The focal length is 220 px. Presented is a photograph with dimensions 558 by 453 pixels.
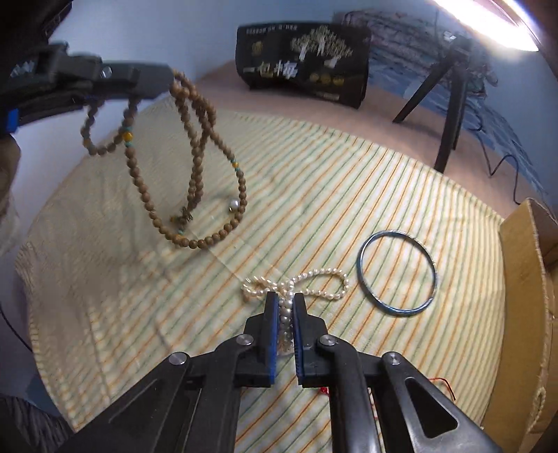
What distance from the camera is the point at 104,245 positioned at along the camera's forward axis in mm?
170

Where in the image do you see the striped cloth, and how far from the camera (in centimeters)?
(314, 195), 18.4 centimeters

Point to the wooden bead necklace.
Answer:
(195, 167)

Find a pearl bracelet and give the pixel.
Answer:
(300, 284)

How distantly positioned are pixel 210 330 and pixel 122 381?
0.095m

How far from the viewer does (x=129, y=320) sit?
133mm

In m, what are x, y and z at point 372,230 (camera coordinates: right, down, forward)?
(0.076, -0.009, 0.164)

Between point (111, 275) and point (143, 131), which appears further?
point (143, 131)

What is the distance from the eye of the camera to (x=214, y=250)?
16.1cm

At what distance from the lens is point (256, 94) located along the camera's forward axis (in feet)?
1.042

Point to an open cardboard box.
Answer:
(527, 279)

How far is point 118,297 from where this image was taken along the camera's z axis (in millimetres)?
143

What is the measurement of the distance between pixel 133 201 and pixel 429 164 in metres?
0.362

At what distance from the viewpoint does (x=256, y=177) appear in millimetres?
200

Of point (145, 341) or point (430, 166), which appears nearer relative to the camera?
point (145, 341)

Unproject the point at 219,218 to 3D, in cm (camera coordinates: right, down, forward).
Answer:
(-5.1, -2.0, 17.6)

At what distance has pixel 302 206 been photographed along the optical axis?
0.585 ft

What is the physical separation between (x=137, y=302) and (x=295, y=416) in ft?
0.472

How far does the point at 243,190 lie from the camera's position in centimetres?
18.4

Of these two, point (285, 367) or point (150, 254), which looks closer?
point (285, 367)

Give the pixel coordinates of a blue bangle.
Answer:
[398,274]

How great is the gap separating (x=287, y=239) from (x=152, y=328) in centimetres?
12.4
